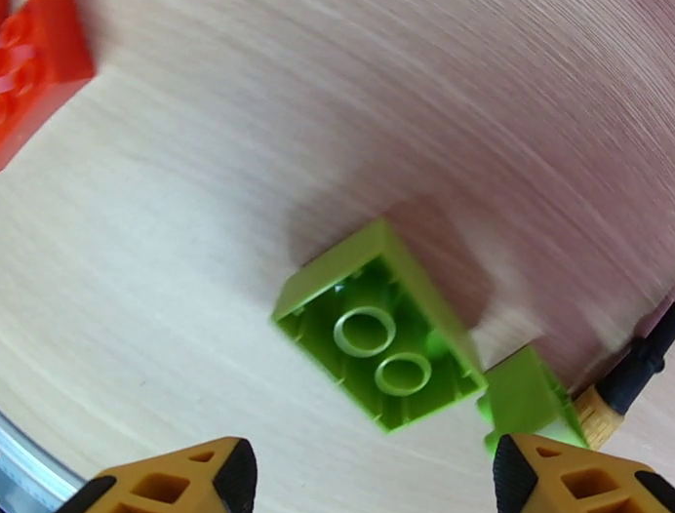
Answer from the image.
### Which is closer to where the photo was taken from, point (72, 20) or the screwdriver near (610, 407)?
point (72, 20)

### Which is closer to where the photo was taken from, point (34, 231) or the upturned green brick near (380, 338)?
upturned green brick near (380, 338)

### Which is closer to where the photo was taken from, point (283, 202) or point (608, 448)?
point (283, 202)

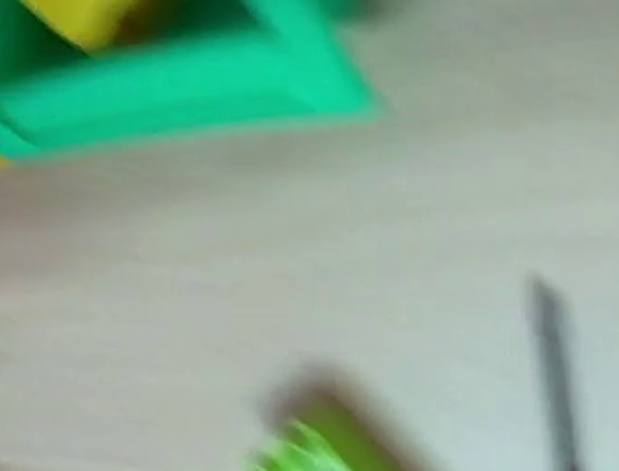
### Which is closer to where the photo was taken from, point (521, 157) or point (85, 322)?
point (521, 157)

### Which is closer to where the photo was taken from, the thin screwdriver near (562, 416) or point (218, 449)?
thin screwdriver near (562, 416)

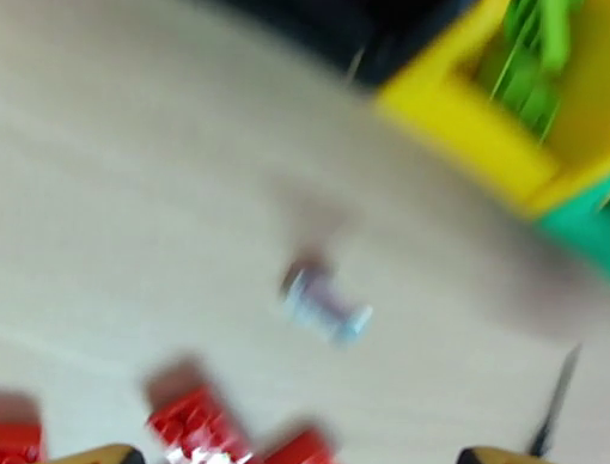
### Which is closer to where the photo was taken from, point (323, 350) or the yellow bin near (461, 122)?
yellow bin near (461, 122)

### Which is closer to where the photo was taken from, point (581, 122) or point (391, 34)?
point (391, 34)

